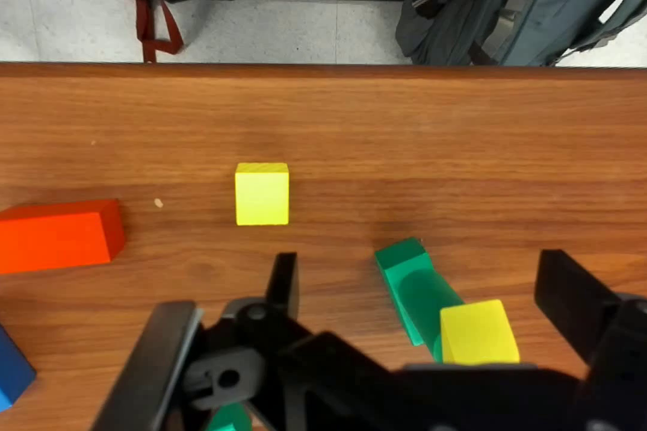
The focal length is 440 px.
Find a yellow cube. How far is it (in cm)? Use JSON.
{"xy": [261, 176], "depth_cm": 24.1}
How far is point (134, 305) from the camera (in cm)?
28.7
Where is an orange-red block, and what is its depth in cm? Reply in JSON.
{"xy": [63, 235], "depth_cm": 23.5}
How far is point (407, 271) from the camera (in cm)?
26.9
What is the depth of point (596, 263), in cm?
32.2
